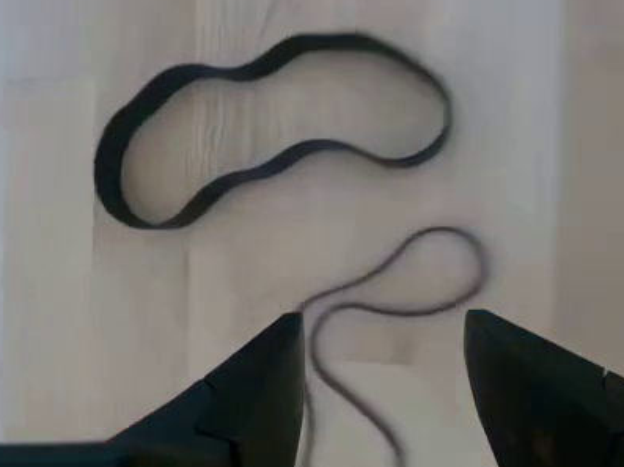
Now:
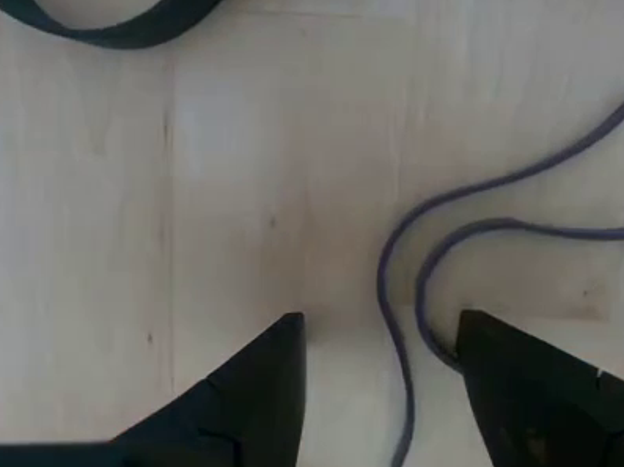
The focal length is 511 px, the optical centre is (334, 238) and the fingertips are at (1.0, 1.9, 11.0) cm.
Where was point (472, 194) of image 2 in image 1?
[334, 292]
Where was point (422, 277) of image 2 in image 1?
[313, 338]
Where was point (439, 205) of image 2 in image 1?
[317, 298]
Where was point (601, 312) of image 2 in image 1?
[408, 360]
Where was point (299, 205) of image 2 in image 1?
[253, 302]
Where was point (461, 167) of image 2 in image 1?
[328, 279]
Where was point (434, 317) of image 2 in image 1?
[321, 361]
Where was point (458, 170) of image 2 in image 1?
[326, 281]
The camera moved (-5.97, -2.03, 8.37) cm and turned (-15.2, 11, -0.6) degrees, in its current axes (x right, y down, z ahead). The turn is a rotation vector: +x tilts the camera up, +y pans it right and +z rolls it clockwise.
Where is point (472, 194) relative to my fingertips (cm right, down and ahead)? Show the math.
In image 1: (334, 292)
Lens distortion: small
With the camera's turn undone = (334, 292) rotated by (15.2, -11, 0.6) degrees = (234, 154)
Disparity in x = 234 − 472 = -238 px
Pixels from centre = 234 − 334 = -100 px
Depth = (focal length × move right − pixels from centre × move ahead) / disparity = (511 × (-5.97) − (-100) × 8.37) / (-238) = (-3050.67 − (-837)) / (-238) = -2213.67 / (-238) = 9.3 cm
Right of the camera = (x − centre x) × depth / focal length = (472 − 334) × 9.3 / 511 = 2.5 cm
Down from the camera = (y − centre y) × depth / focal length = (194 − 238) × 9.3 / 511 = -0.8 cm
Offset = (right, down, depth) − fingertips = (2.5, -0.8, 9.3) − (1.0, 1.9, 11.0) = (1.5, -2.7, -1.7) cm
Between the fingers? no
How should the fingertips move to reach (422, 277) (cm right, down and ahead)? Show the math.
In image 1: (313, 338)
Lens distortion: small
With the camera's turn undone = (313, 338) rotated by (15.2, -11, 0.6) degrees = (213, 201)
Disparity in x = 213 − 422 = -209 px
Pixels from centre = 213 − 334 = -121 px
Depth = (focal length × move right − pixels from centre × move ahead) / disparity = (511 × (-5.97) − (-121) × 8.37) / (-209) = (-3050.67 − (-1012.77)) / (-209) = -2037.9 / (-209) = 9.8 cm
Right of the camera = (x − centre x) × depth / focal length = (422 − 334) × 9.8 / 511 = 1.7 cm
Down from the camera = (y − centre y) × depth / focal length = (277 − 238) × 9.8 / 511 = 0.7 cm
Offset = (right, down, depth) − fingertips = (1.7, 0.7, 9.8) − (1.0, 1.9, 11.0) = (0.7, -1.2, -1.2) cm
Between the fingers? maybe
